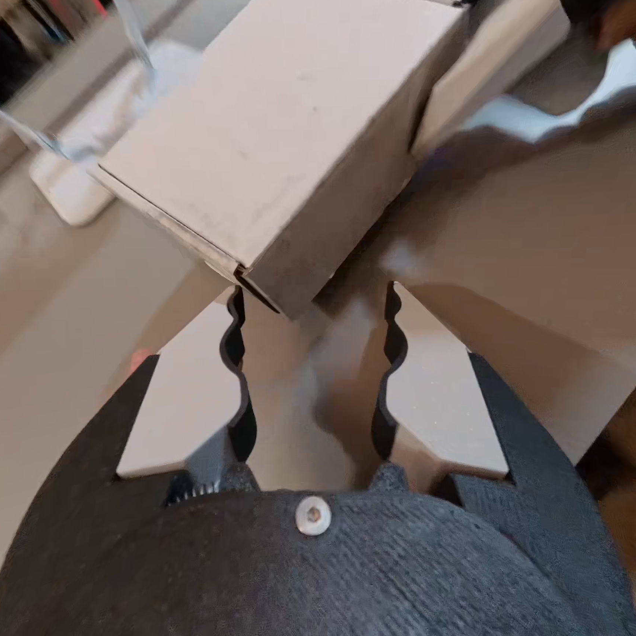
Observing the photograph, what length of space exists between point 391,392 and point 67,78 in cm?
62.2

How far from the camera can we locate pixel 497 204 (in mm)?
165

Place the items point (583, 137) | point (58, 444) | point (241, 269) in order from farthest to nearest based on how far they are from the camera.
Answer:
point (58, 444) → point (583, 137) → point (241, 269)

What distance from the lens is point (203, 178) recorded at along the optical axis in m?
0.126

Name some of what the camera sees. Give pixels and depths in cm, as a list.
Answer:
- shut white mailer box (290, 110): 12.6 cm
- grey table (39, 341): 24.5 cm

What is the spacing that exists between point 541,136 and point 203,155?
0.189m

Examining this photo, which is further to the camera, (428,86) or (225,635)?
(428,86)

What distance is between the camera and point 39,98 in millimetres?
425

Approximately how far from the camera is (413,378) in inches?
3.23

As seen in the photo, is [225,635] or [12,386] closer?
[225,635]

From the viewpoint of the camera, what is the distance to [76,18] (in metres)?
2.639

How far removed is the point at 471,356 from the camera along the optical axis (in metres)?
0.089

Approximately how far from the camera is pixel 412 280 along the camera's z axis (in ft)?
0.545

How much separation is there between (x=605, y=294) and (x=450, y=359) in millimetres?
106

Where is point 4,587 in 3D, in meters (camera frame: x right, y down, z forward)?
(-0.047, 0.041, 0.046)

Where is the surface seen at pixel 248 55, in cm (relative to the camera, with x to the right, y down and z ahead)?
(-3.4, -12.8, 14.1)

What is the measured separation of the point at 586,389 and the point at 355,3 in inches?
7.85

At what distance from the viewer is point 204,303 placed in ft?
0.677
